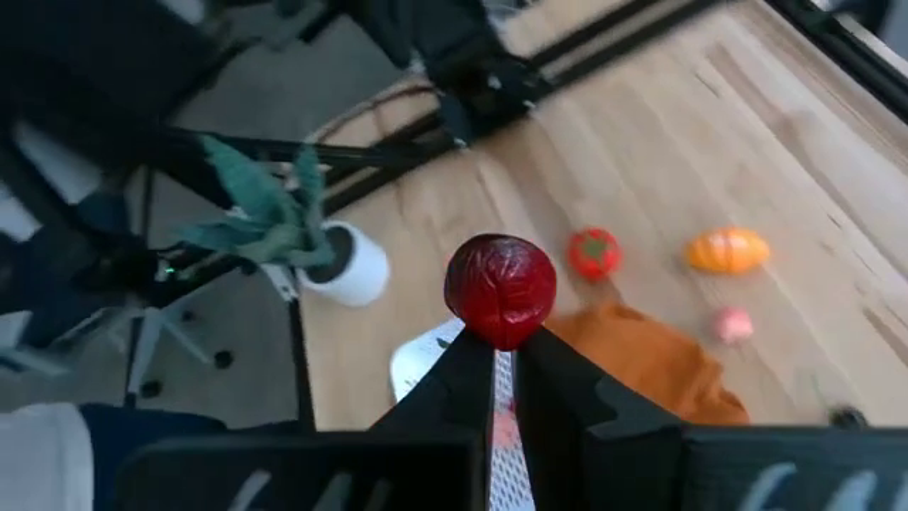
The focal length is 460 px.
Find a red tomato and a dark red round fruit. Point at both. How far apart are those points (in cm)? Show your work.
Red tomato: at (593, 250), depth ≈ 47.8 cm
Dark red round fruit: at (500, 278), depth ≈ 9.3 cm
Offset in the image plane ≈ 12.9 cm
Depth offset = 47.8 − 9.3 = 38.5 cm
Distance = √(offset in the image plane² + depth offset²) = √(12.9² + 38.5²) = 40.6 cm
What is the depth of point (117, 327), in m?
1.515
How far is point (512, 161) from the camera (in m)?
0.616
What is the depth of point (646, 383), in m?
0.437
